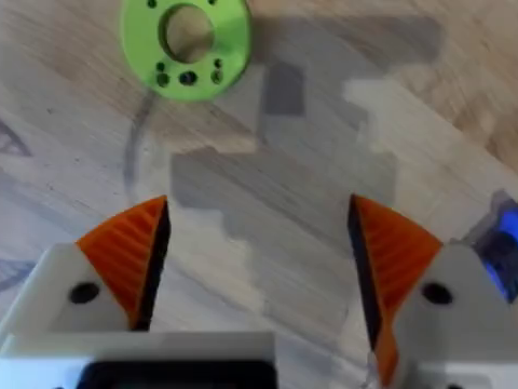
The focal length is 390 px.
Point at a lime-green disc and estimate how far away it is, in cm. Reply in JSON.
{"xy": [183, 81], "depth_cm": 27.1}
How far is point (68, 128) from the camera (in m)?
0.304
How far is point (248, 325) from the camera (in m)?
0.366
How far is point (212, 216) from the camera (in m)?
0.330
